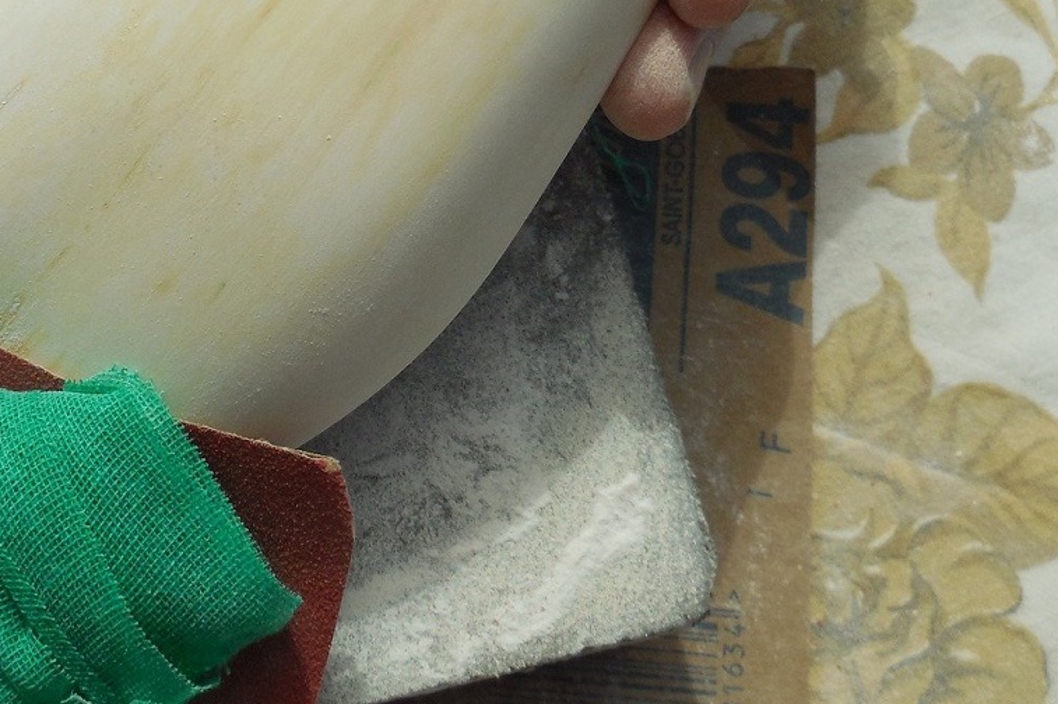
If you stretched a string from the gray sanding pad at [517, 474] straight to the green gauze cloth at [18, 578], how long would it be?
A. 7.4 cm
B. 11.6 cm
B

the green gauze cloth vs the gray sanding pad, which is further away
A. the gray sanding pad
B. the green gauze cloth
A

